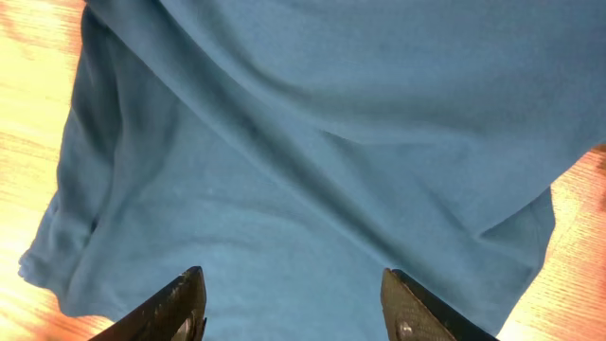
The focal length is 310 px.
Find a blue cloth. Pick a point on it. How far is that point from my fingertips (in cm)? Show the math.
Where the fingertips would meet: pixel (299, 282), depth: about 9.5 cm
Blue cloth: pixel (314, 142), depth: about 28.7 cm
Ahead = object depth - fingertip depth = 28.7 - 9.5 = 19.2 cm
Right of the fingertips: about 1.4 cm
Down from the fingertips: about -6.0 cm
Straight-line distance = sqrt(ahead^2 + right^2 + down^2) = sqrt(19.2^2 + 1.4^2 + (-6.0)^2) = 20.2 cm
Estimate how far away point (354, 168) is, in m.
0.286
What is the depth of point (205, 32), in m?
0.281
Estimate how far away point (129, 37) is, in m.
0.293
